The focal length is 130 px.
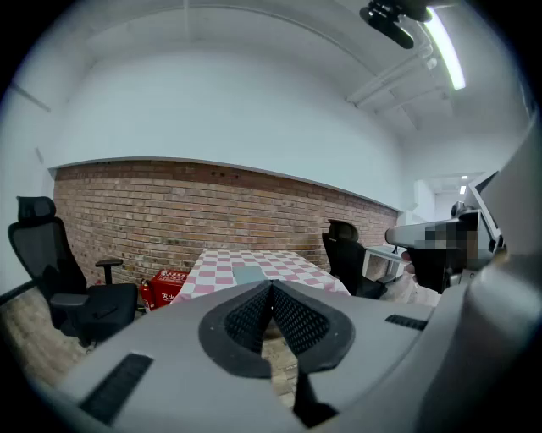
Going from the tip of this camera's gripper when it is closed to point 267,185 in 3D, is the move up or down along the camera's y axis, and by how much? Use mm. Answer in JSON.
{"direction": "up", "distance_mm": 339}

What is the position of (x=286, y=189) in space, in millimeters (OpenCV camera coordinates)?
(154, -262, 1162)

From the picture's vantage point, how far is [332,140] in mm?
1151

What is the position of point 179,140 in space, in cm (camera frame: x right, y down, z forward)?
(-66.4, -56.6, 73.5)

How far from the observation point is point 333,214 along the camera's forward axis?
53.40 inches

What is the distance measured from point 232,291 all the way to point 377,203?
85.92 inches

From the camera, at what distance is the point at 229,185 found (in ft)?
3.298

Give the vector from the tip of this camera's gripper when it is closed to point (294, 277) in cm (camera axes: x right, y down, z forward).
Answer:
(12.6, 27.9, 55.4)

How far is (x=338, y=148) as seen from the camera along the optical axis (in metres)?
1.179

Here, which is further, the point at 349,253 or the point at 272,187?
the point at 272,187

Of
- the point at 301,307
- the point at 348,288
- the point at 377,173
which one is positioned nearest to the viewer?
the point at 301,307

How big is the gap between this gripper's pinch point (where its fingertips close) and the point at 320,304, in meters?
0.049

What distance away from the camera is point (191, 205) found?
92.0 cm

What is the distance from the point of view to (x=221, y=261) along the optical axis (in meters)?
0.767

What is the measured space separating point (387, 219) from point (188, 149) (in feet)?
9.594

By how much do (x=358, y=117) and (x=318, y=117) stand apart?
84.7cm

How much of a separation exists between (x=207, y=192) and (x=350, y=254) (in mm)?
1204

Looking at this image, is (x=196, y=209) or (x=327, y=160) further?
(x=327, y=160)

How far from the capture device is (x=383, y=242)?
5.917 ft

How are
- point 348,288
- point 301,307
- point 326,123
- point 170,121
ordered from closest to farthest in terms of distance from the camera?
point 301,307
point 170,121
point 348,288
point 326,123

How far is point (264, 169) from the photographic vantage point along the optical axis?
95.2cm

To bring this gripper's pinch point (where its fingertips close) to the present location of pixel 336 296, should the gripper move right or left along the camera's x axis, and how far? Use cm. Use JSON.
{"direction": "right", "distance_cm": 3.8}

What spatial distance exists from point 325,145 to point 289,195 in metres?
0.651

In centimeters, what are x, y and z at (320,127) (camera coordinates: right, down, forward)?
(51.6, -93.1, 109.7)

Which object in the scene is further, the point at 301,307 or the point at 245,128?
the point at 245,128

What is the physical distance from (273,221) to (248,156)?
58.7 cm

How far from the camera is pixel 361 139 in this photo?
1.308 metres
